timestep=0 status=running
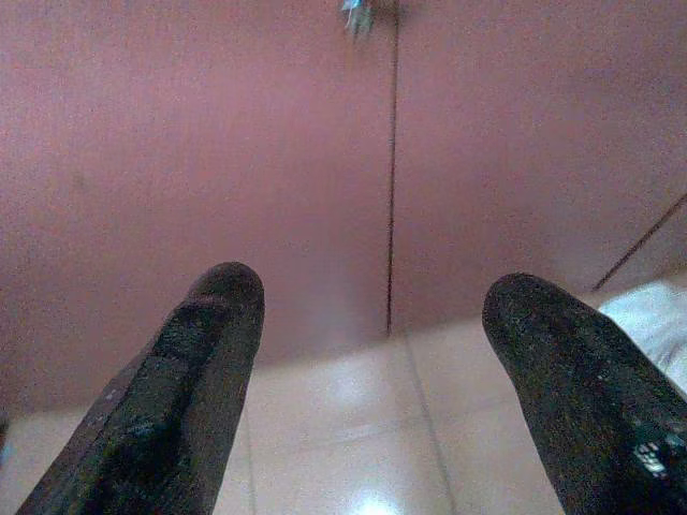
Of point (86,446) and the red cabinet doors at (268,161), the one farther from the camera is the red cabinet doors at (268,161).
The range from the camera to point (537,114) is 32.7 centimeters.
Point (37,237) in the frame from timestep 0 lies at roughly 34.5 centimeters from the camera.
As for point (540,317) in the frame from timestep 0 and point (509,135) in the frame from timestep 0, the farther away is point (509,135) in the frame from timestep 0.
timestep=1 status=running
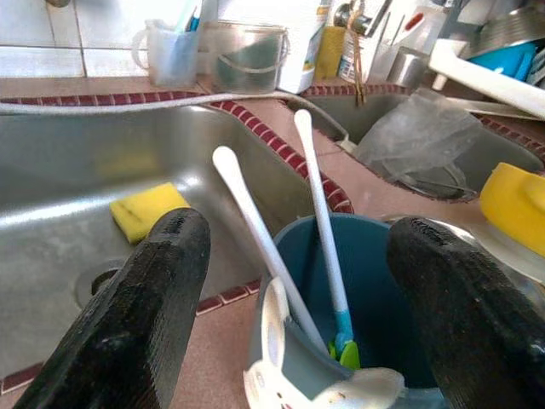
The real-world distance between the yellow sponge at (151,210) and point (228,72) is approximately 22.0 centimeters.
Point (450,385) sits 7.1 centimeters from the camera.
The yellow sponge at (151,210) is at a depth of 47.4 centimeters.
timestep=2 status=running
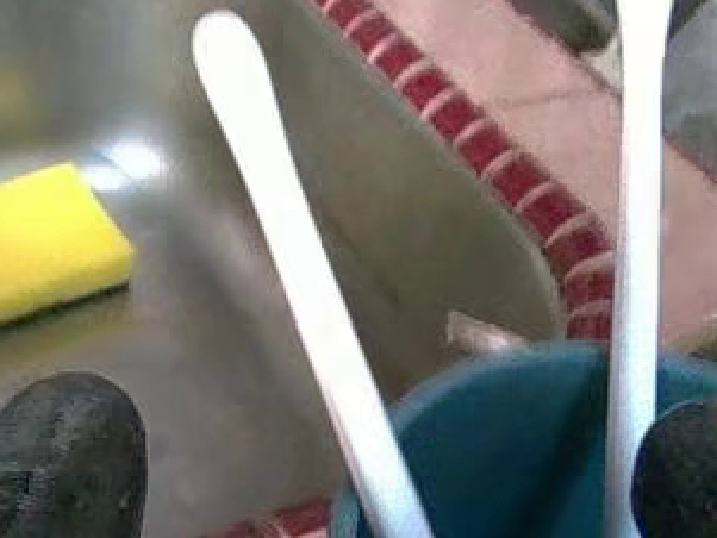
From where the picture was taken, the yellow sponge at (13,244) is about 44.5 centimeters away.
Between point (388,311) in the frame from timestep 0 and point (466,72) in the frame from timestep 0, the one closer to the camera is point (466,72) in the frame from timestep 0.
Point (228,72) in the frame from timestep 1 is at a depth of 47.2 centimeters.
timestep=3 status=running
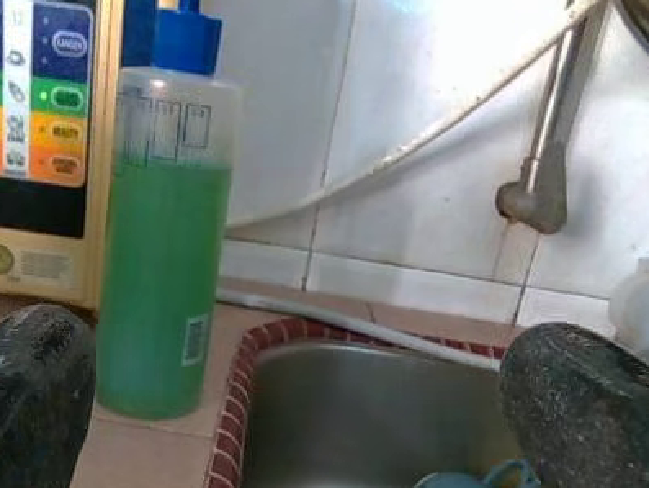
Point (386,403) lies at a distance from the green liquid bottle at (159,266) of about 27.5 centimeters.
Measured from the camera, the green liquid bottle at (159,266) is 30.8 centimeters away.
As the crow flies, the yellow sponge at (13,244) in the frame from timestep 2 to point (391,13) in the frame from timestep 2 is 20.2 centimeters.
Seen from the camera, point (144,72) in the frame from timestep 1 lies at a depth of 50.2 centimeters.
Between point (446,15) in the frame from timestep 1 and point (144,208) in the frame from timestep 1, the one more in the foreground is point (144,208) in the frame from timestep 1.
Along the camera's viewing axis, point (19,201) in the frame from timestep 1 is 43.1 centimeters out.
